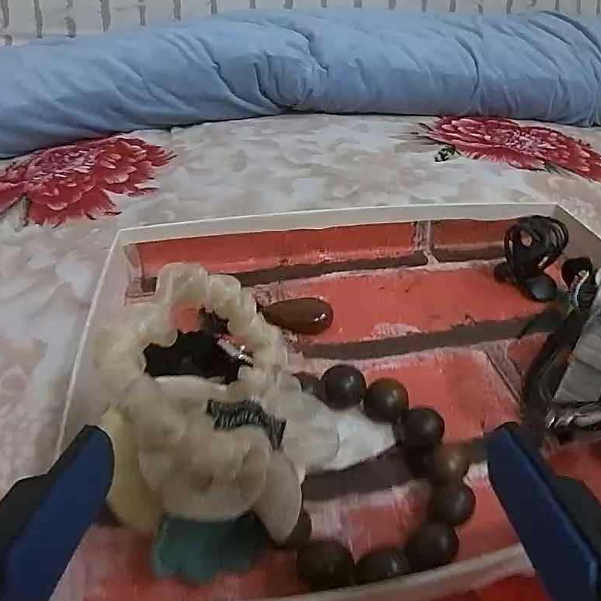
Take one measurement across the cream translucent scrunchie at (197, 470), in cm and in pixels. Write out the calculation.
Actual size: about 8.0 cm
Edge pixels: (198, 265), (231, 520)
Size in pixels = sqrt((231 - 198)^2 + (520 - 265)^2) = 257 px
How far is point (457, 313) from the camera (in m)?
0.271
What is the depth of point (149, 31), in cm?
60.7
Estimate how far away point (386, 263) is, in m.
0.315
